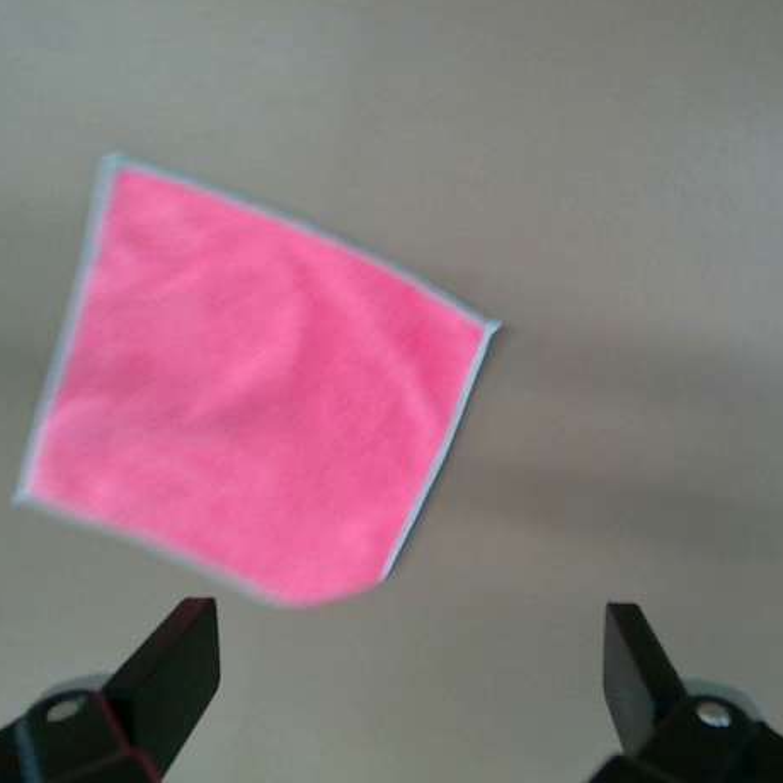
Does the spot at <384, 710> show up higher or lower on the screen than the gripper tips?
lower

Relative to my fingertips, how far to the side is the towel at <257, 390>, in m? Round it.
0.11 m to the left

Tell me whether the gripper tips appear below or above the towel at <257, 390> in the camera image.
below

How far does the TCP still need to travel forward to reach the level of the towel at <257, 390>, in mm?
245 mm

